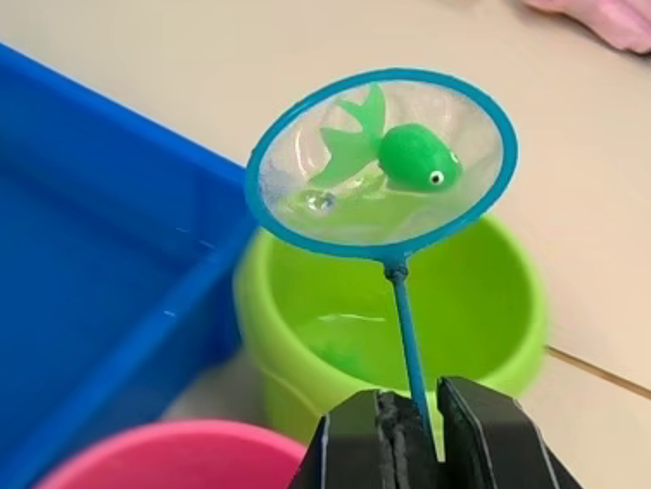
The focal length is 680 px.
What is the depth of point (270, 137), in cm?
19.4
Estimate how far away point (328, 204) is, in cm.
18.3
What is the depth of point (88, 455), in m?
0.173
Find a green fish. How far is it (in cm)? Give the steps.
Pixel: (417, 156)
Endpoints: (322, 135), (441, 141)
Size in pixels = √((441 − 322)² + (141 − 135)²) = 119 px
Physical size ≈ 3.4 cm
Distance = focal length × physical size ÷ size in pixels = 680 × 3.4 ÷ 119 = 19.4 cm
